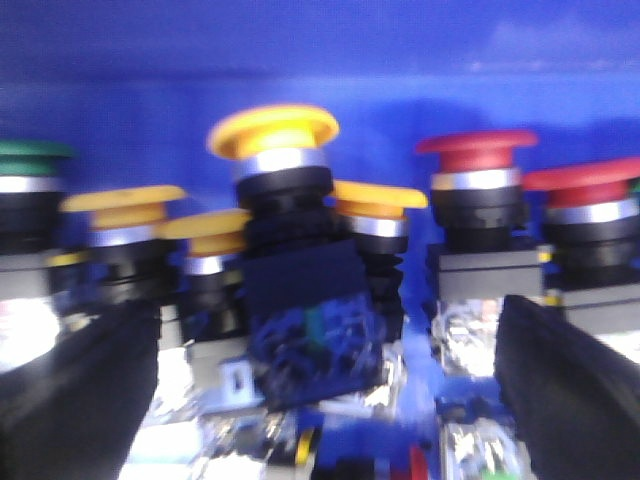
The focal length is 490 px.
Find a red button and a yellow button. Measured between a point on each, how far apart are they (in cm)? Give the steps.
Red button: pixel (474, 150), depth ≈ 14.8 cm
Yellow button: pixel (250, 132), depth ≈ 13.3 cm
Offset in the image plane ≈ 6.5 cm
Depth offset = 14.8 − 13.3 = 1.5 cm
Total distance = √(offset in the image plane² + depth offset²) = √(6.5² + 1.5²) = 6.7 cm
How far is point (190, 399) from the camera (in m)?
0.154
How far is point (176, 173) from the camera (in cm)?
17.9
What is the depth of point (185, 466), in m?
0.167
